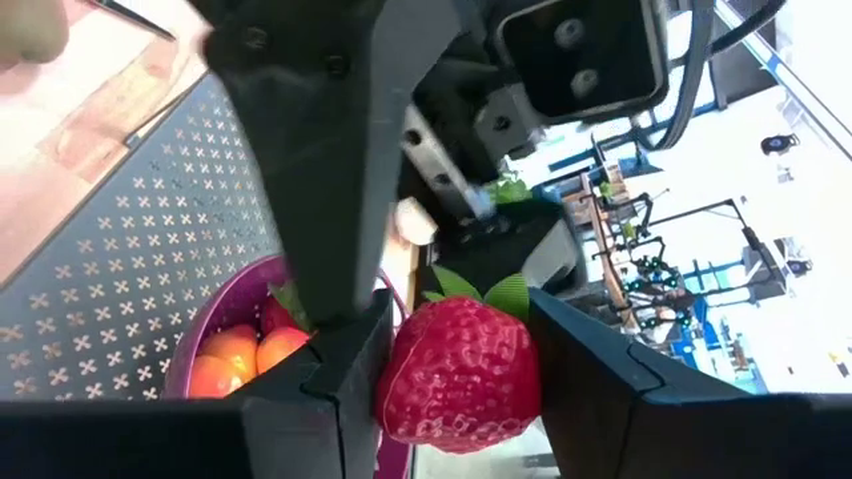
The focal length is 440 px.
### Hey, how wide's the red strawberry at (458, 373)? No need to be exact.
Around 3 cm

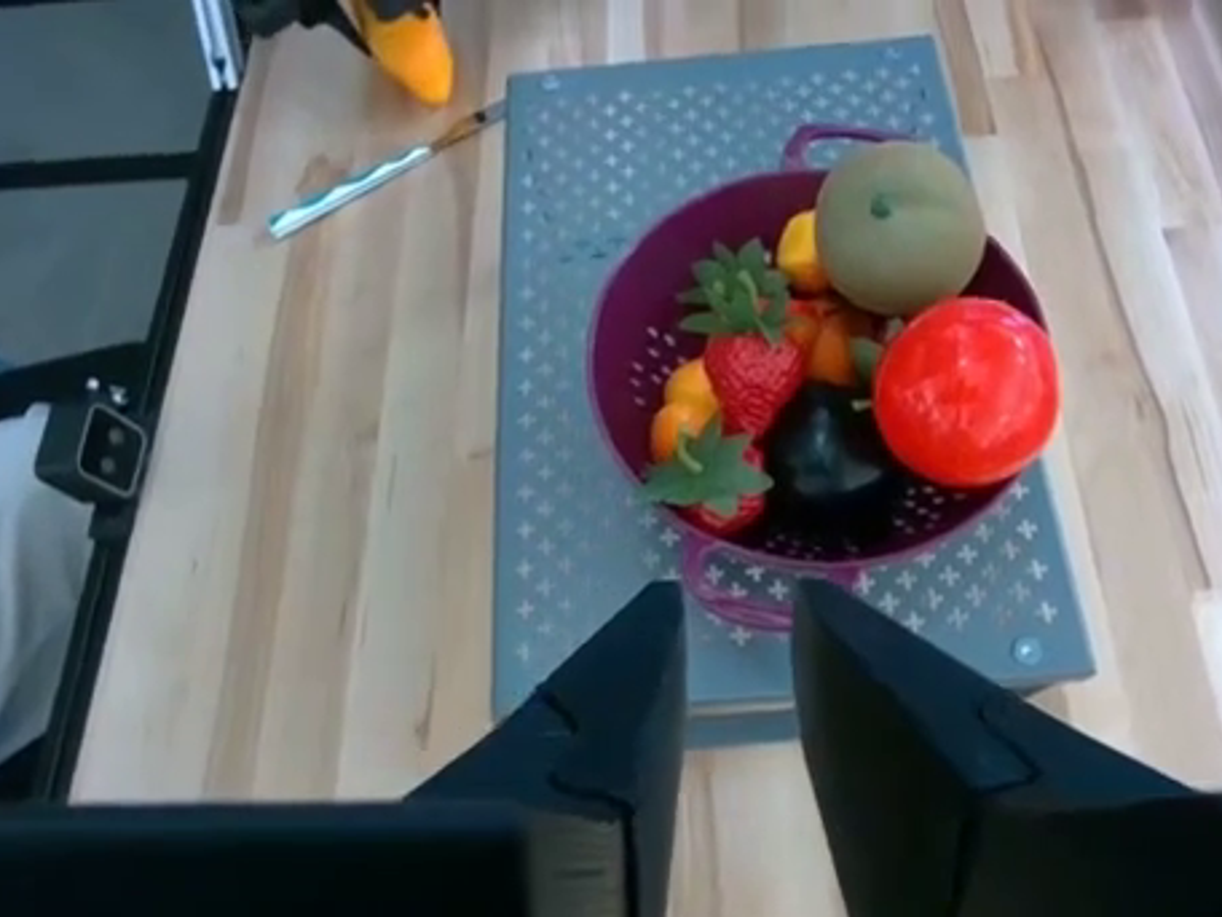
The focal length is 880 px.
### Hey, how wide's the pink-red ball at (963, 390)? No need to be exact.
Around 5 cm

